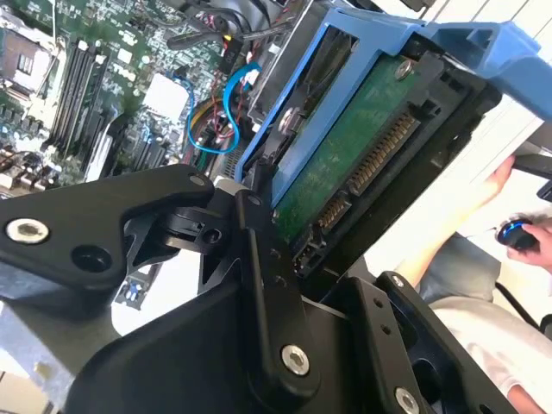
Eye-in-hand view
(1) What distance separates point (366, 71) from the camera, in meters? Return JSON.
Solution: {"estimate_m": 0.114}
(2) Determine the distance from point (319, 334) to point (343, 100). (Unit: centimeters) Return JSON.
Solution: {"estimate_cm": 7.8}
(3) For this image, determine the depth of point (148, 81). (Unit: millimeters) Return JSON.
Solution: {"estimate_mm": 409}
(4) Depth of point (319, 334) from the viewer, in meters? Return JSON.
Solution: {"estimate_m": 0.086}
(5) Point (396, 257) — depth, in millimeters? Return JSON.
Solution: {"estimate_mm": 574}
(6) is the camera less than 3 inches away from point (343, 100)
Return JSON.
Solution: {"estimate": false}
